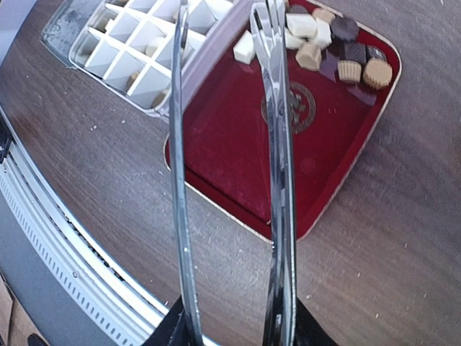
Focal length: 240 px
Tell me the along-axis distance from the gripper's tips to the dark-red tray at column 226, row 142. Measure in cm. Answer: 17.6 centimetres.
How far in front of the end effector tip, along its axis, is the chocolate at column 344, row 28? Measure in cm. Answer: 17.8 centimetres.
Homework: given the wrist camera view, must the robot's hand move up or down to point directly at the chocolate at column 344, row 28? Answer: Up.
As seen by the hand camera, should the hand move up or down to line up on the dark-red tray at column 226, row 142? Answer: Up.
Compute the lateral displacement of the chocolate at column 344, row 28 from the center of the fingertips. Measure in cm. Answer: Right 10.9 centimetres.
